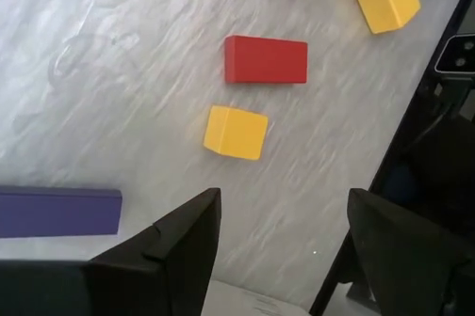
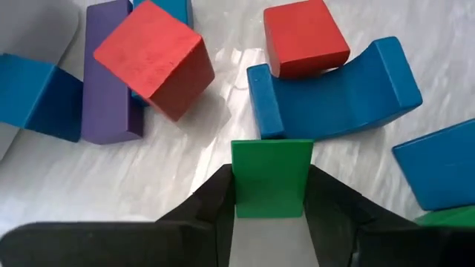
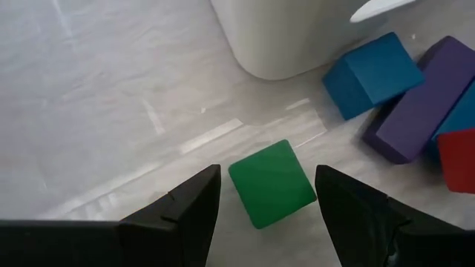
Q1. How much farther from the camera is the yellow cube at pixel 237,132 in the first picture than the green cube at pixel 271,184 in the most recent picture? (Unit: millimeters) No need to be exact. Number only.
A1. 86

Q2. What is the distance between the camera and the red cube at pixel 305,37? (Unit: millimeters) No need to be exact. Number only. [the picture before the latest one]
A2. 104

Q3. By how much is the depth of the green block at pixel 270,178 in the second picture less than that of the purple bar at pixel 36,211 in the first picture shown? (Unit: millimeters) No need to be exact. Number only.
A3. 68

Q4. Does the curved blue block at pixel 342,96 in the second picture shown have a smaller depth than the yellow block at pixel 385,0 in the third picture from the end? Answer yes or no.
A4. Yes

